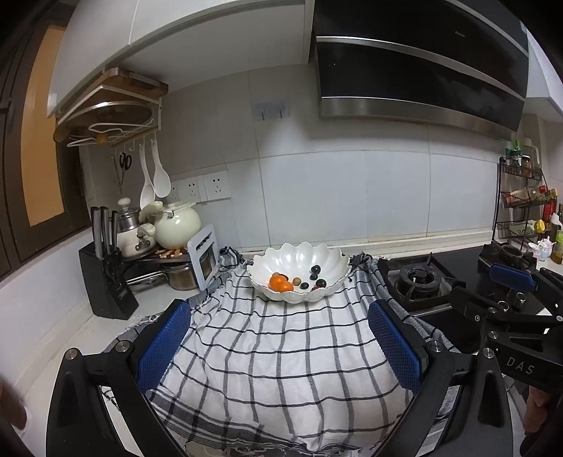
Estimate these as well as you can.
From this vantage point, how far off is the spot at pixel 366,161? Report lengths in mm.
609 millimetres.

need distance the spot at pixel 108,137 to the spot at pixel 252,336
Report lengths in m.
0.699 metres.

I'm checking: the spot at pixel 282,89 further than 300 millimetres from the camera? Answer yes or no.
Yes.

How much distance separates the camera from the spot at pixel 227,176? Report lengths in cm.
66.2 centimetres.

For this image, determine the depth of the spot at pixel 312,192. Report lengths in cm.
66.4 centimetres.

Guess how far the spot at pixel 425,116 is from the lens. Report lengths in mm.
450 millimetres.

